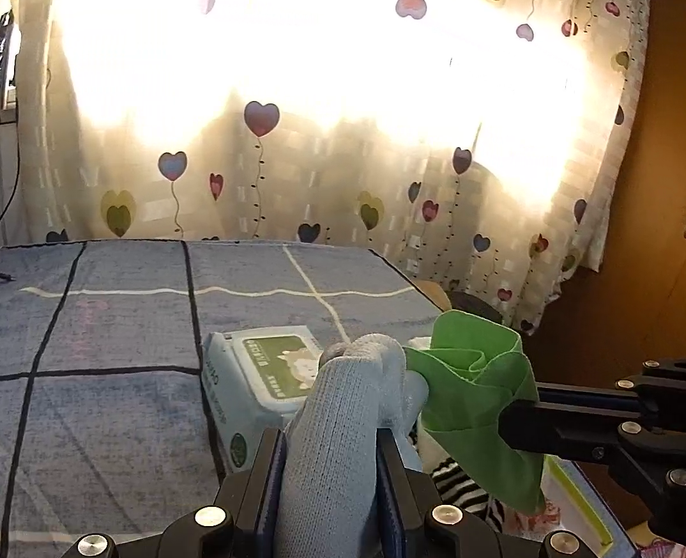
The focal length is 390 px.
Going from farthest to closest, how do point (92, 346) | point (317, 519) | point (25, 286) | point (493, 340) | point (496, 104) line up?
point (496, 104)
point (25, 286)
point (92, 346)
point (493, 340)
point (317, 519)

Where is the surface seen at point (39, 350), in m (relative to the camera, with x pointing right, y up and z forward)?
(-0.292, -0.057, 0.292)

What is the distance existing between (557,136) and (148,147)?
2.912ft

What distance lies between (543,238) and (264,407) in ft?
3.063

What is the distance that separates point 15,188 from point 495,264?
1.071m

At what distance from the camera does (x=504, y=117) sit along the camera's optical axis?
32.42 inches

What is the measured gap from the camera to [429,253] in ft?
3.087

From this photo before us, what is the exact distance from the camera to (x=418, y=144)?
0.729 m

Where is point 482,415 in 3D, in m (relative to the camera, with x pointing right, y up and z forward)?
(0.054, -0.050, 0.137)

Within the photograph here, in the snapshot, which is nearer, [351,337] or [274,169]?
[351,337]

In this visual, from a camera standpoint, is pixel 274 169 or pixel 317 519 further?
pixel 274 169

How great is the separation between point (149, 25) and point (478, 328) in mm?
625

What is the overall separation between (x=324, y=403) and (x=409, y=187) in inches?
27.84

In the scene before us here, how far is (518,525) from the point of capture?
221 mm

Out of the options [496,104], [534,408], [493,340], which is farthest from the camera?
[496,104]

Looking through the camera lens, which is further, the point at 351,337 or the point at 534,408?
the point at 351,337

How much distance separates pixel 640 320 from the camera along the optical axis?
0.800 meters

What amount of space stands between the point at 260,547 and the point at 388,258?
30.94 inches

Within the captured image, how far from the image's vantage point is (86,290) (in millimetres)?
404

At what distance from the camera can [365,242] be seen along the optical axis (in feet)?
2.698

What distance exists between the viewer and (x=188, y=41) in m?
0.508

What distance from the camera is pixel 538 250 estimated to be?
3.117ft

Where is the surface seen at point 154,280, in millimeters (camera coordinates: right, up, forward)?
(-239, 4, 463)
